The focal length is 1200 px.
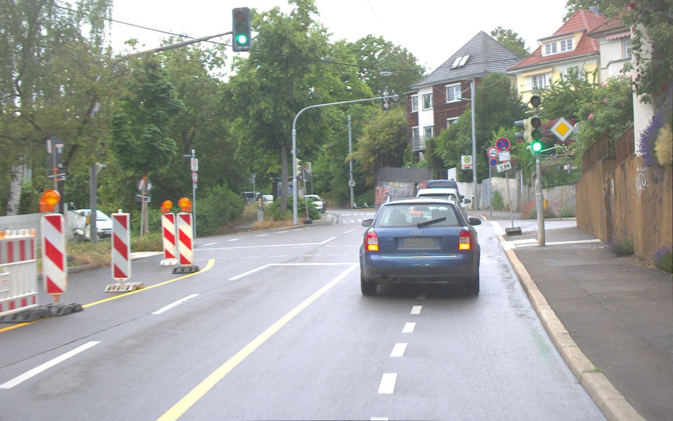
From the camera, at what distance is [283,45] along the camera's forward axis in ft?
195

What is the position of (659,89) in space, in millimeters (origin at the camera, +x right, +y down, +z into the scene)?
(5745, -2042, 21237)

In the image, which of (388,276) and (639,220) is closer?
(388,276)

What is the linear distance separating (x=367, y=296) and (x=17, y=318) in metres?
5.53

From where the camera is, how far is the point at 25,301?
14280mm

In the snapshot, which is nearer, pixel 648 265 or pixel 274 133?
pixel 648 265

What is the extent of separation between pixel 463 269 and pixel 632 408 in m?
8.10

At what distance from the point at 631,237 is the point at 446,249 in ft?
26.7

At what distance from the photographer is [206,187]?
56.8m

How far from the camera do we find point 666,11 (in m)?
21.2

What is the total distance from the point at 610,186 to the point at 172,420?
21721mm

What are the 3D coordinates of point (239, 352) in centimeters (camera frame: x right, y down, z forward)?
(-91, 140, 1155)

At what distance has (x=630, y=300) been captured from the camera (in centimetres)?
1530

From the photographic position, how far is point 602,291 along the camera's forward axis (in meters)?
16.6

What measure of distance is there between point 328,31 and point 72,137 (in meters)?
42.2

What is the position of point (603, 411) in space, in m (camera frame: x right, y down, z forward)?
(1.90, 1.43, 8.45)

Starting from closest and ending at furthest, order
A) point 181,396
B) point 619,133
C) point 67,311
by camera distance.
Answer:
point 181,396, point 67,311, point 619,133

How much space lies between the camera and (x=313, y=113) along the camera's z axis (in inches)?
2366

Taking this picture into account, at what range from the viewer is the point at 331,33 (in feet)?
224

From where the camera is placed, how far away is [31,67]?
35441 millimetres

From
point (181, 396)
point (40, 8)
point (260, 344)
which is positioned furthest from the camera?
point (40, 8)

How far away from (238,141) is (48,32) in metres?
25.4

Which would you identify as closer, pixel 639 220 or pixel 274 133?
pixel 639 220
